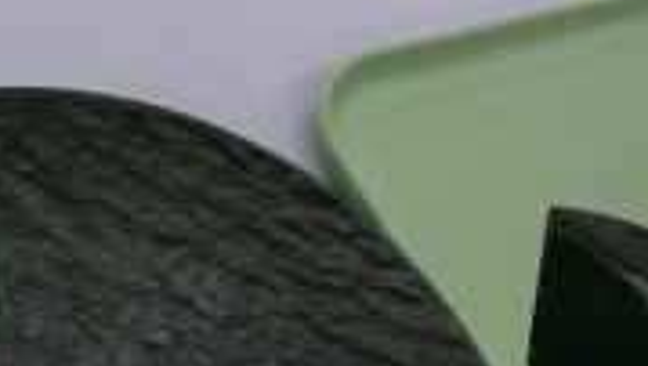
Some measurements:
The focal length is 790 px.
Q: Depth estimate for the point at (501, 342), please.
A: around 22.5 centimetres
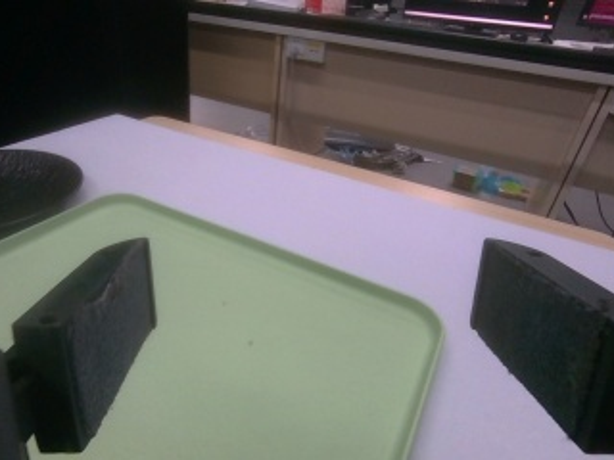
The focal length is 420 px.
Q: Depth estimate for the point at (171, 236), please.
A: around 41.5 centimetres
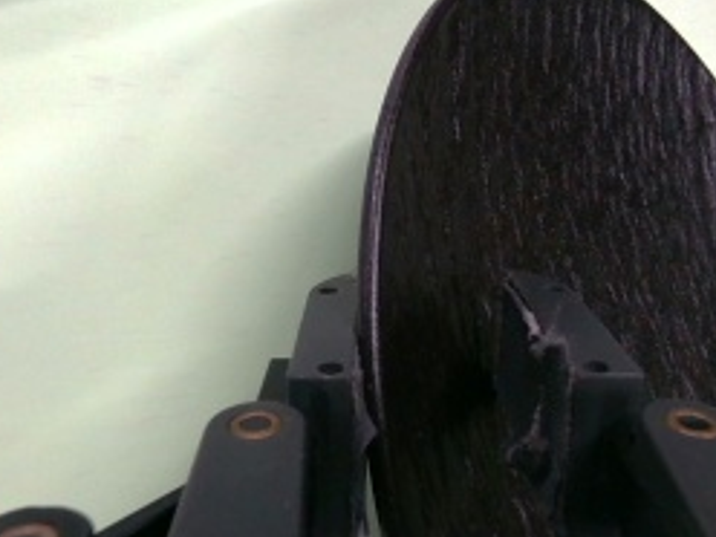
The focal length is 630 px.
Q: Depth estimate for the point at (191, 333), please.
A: around 13.3 centimetres
